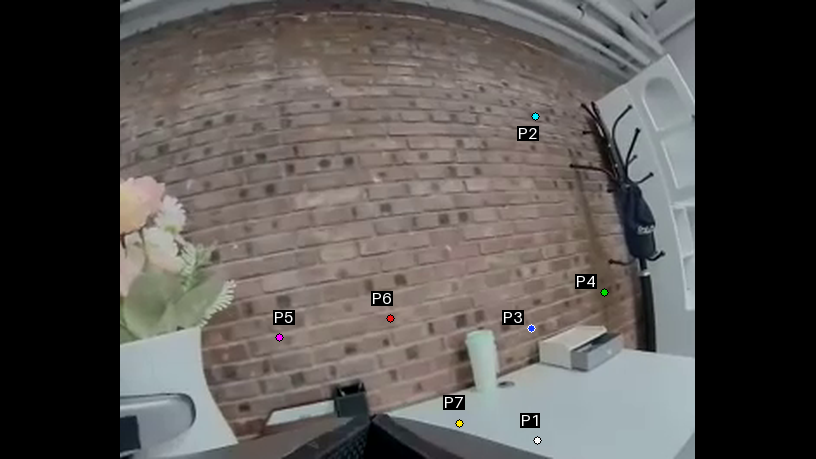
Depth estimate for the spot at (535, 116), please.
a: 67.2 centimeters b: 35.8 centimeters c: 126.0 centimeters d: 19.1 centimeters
c

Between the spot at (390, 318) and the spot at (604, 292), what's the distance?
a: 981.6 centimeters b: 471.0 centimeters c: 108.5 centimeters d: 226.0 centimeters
c

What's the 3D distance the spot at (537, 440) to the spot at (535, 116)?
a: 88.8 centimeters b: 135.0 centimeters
b

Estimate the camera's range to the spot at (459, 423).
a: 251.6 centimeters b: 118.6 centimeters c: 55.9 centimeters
c

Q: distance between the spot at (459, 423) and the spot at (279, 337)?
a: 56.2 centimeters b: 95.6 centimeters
a

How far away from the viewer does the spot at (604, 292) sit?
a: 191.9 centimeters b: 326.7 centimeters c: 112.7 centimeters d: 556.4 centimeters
c

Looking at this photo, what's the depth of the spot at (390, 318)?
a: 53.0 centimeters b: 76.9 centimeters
b

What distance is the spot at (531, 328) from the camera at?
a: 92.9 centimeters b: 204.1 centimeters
a

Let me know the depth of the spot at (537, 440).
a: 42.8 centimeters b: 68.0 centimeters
a

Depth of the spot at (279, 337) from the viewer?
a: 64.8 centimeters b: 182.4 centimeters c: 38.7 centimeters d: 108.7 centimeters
a

